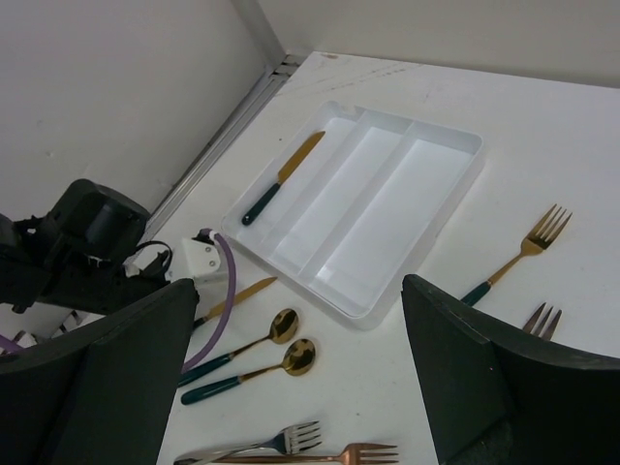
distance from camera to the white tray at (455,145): 49.1 centimeters
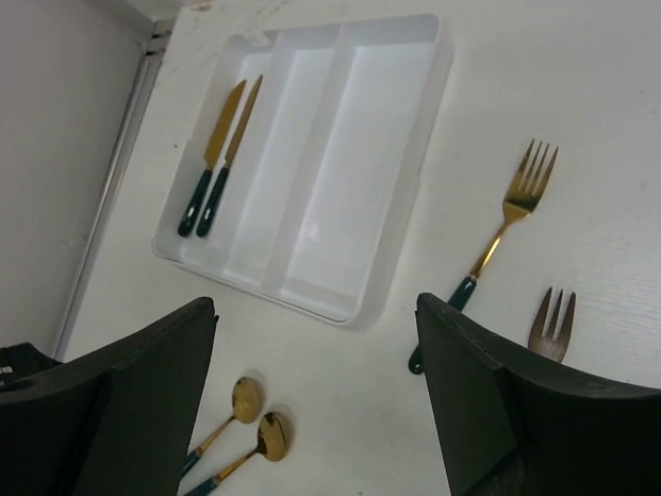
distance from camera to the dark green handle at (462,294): 31.2 centimeters
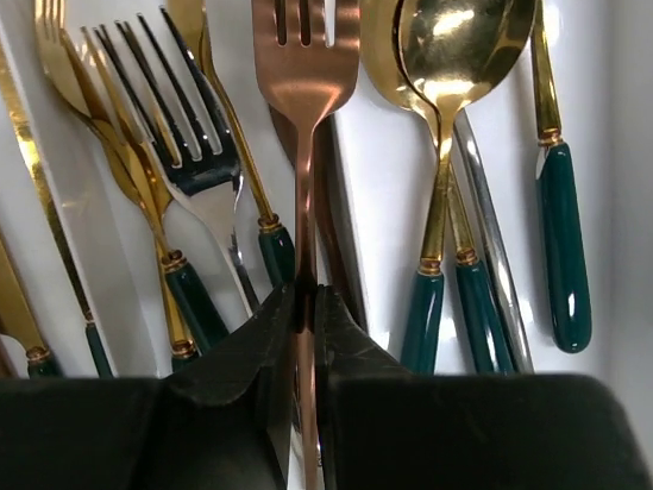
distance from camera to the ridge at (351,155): 15.6 centimeters
